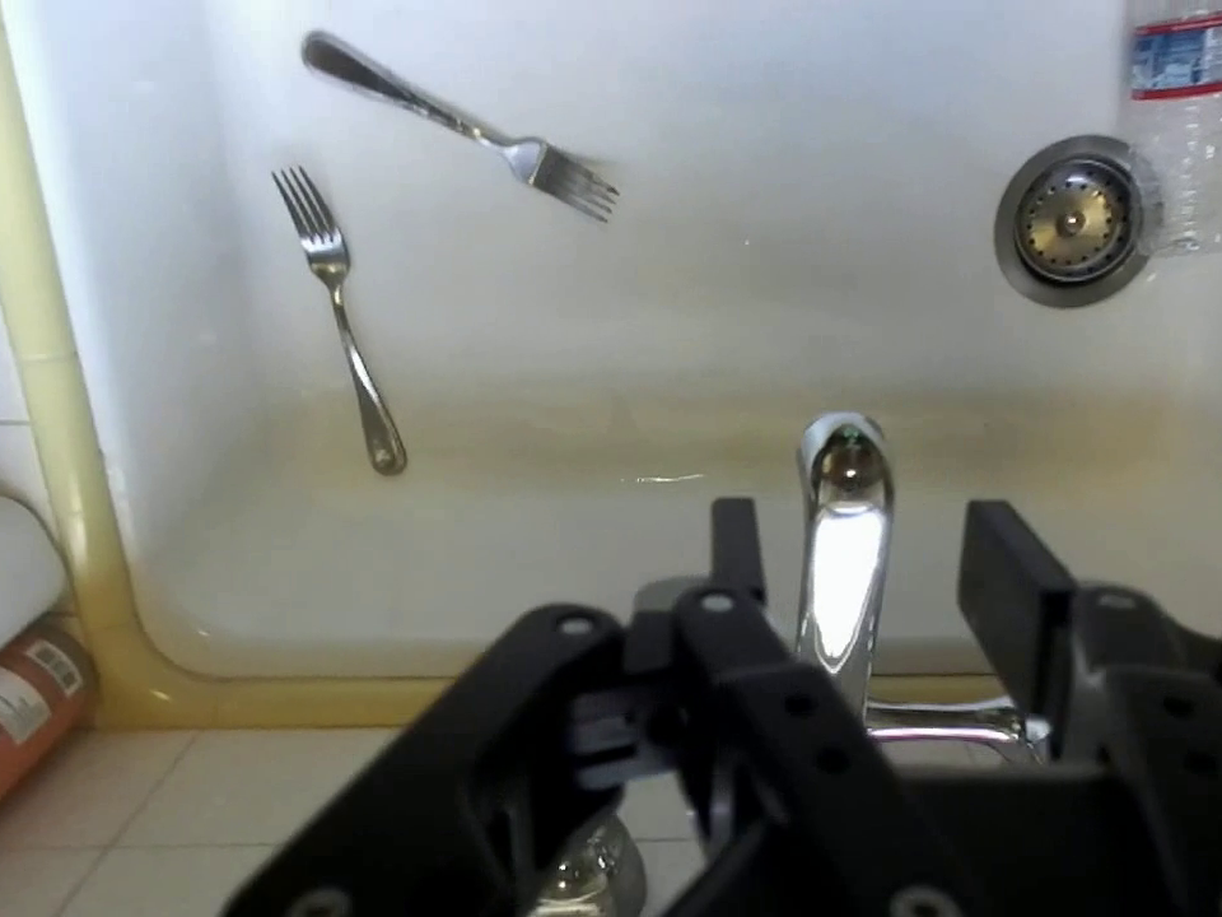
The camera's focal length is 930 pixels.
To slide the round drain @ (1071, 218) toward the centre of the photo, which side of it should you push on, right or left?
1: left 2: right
2
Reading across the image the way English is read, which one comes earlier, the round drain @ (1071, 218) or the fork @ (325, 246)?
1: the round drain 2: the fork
2
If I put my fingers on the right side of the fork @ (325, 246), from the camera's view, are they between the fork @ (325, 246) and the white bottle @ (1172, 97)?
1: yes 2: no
1
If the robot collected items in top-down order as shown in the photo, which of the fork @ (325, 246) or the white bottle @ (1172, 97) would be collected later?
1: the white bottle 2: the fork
2
